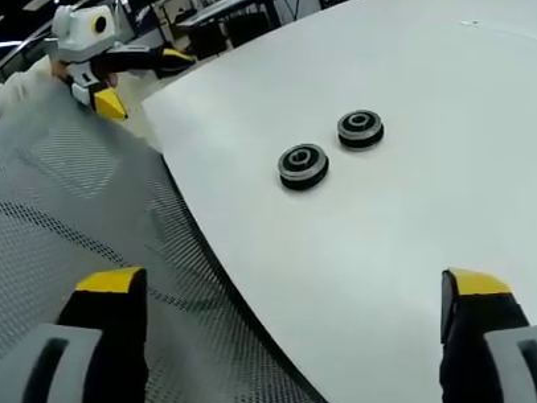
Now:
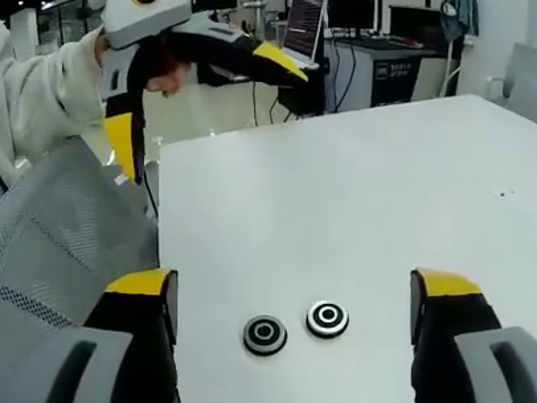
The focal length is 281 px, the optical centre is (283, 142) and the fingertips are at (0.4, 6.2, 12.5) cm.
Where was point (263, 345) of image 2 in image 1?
[303, 170]
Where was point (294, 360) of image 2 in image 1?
[342, 177]
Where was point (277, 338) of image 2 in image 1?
[316, 160]
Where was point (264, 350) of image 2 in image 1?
[305, 178]
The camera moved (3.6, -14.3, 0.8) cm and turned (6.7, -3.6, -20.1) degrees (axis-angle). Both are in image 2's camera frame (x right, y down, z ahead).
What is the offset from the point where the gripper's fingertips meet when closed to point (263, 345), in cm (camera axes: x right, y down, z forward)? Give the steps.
In image 1: (303, 170)
Lens distortion: too large to triangulate
Depth by eye ≈ 22.0 cm
Right of the camera ≈ -1.9 cm
Down from the camera ≈ 19.7 cm
Offset = (right, down, depth) − fingertips = (-1.9, 19.7, 22.0) − (0.4, 6.2, 12.5) = (-2.3, 13.5, 9.5) cm
Would the fingertips close on that exact spot? no
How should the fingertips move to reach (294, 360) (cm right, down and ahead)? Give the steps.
In image 1: (342, 177)
Lens distortion: too large to triangulate
Depth by eye ≈ 21.9 cm
Right of the camera ≈ 1.0 cm
Down from the camera ≈ 21.8 cm
Offset = (right, down, depth) − fingertips = (1.0, 21.8, 21.9) − (0.4, 6.2, 12.5) = (0.6, 15.6, 9.4) cm
Would the fingertips close on that exact spot? no
